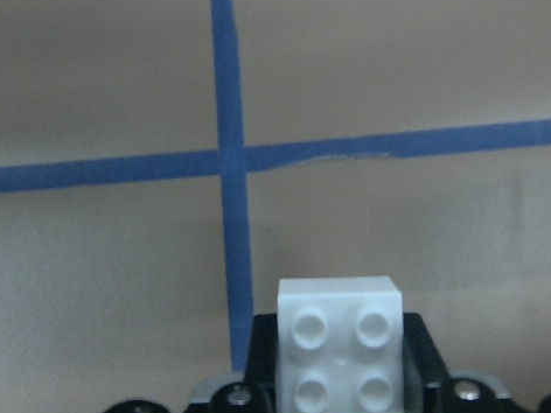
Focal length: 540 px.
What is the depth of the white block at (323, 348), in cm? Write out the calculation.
Real size ≈ 3.0 cm
Edge pixels: (279, 348), (400, 348)
Size in the image = 400 - 279 = 121 px
Depth = focal length × real size / size in the image = 540 × 3.0 / 121 = 13.4 cm
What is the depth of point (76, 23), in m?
0.21
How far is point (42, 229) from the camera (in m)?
0.21
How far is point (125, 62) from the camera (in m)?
0.21
